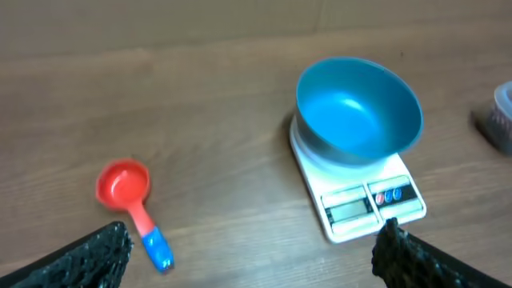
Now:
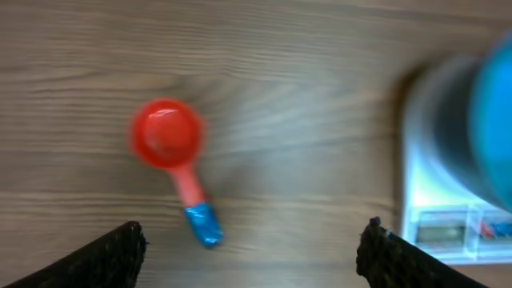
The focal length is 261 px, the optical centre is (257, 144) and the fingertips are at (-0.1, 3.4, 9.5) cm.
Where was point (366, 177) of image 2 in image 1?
[280, 187]
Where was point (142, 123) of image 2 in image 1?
[104, 180]
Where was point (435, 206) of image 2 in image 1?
[335, 189]
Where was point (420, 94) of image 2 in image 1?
[293, 124]
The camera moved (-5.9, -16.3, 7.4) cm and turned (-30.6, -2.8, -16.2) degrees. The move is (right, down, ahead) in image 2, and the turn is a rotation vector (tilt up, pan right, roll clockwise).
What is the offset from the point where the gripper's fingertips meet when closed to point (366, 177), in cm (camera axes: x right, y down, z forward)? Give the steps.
Same point in image 1: (280, 187)
Lens distortion: small
Corrected for the turn = (280, 187) rotated by (30.6, 2.8, 16.2) degrees = (302, 52)
Disparity in y = 52 - 177 = -125 px
Pixels from centre = 52 - 144 = -92 px
Depth = (focal length * move down - pixels from centre * move ahead) / disparity = (261 * (-16.3) - (-92) * 7.4) / (-125) = (-4254.3 - (-680.8)) / (-125) = -3573.5 / (-125) = 28.6 cm
Right of the camera = (x - centre x) * depth / focal length = (366 - 257) * 28.6 / 261 = 11.9 cm
Down from the camera = (y - centre y) * depth / focal length = (177 - 144) * 28.6 / 261 = 3.6 cm
Offset = (right, down, depth) - fingertips = (11.9, 3.6, 28.6) - (-0.1, 3.4, 9.5) = (12.0, 0.2, 19.1) cm
Would closing now pinch that exact spot? no
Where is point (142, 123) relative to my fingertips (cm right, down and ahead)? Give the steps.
Same point in image 1: (104, 180)
Lens distortion: small
Corrected for the turn = (104, 180) rotated by (30.6, 2.8, 16.2) degrees = (120, -11)
Disparity in y = -11 - 123 = -134 px
Pixels from centre = -11 - 144 = -155 px
Depth = (focal length * move down - pixels from centre * move ahead) / disparity = (261 * (-16.3) - (-155) * 7.4) / (-134) = (-4254.3 - (-1147)) / (-134) = -3107.3 / (-134) = 23.2 cm
Right of the camera = (x - centre x) * depth / focal length = (142 - 257) * 23.2 / 261 = -10.2 cm
Down from the camera = (y - centre y) * depth / focal length = (123 - 144) * 23.2 / 261 = -1.9 cm
Offset = (right, down, depth) - fingertips = (-10.2, -1.9, 23.2) - (-0.1, 3.4, 9.5) = (-10.1, -5.3, 13.7) cm
Would closing now pinch that exact spot? no
